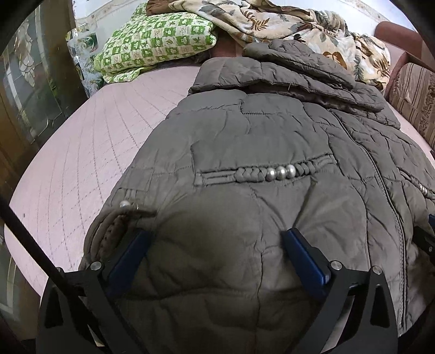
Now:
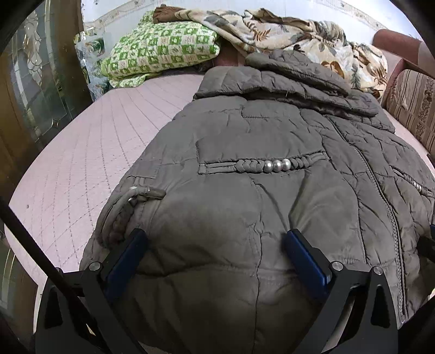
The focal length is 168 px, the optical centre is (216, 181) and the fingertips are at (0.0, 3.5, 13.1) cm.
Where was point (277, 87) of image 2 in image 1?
[279, 80]
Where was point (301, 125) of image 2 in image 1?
[306, 123]
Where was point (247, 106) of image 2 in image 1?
[247, 101]
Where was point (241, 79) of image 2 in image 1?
[239, 71]
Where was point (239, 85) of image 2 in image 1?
[238, 77]
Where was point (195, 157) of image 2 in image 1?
[190, 165]
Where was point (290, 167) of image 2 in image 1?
[295, 174]
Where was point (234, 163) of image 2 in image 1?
[233, 172]
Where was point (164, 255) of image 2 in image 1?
[159, 276]
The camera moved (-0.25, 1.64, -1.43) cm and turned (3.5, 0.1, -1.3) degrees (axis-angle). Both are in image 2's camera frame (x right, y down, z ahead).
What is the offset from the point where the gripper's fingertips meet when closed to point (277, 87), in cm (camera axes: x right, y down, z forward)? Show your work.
Match in image 1: (279, 80)
Lens distortion: too large to triangulate
Depth by eye ≈ 24.8 cm
Right of the camera ≈ 10.7 cm
Down from the camera ≈ -16.5 cm
Offset = (right, down, depth) − fingertips = (10.7, -16.5, 24.8) − (0.0, 3.5, 13.1) = (10.7, -20.0, 11.7) cm
Would the fingertips close on that exact spot? no
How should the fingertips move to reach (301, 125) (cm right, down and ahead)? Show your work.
Match in image 1: (306, 123)
Lens distortion: significant, but it mostly cancels in the depth
Without the rotation = (306, 123) rotated by (-3.5, -0.1, 1.3) degrees = (305, 136)
Shift in y = 136 − 125 = 11 px
Pixels from centre = 136 − 181 = -45 px
Depth = (focal length × move down − pixels from centre × move ahead) / shift = (168 × 1.64 − (-45) × (-1.43)) / 11 = (275.52 − 64.35) / 11 = 211.17 / 11 = 19.2 cm
Right of the camera ≈ 11.2 cm
Down from the camera ≈ -7.4 cm
Offset = (right, down, depth) − fingertips = (11.2, -7.4, 19.2) − (0.0, 3.5, 13.1) = (11.2, -10.9, 6.1) cm
Would the fingertips close on that exact spot? no
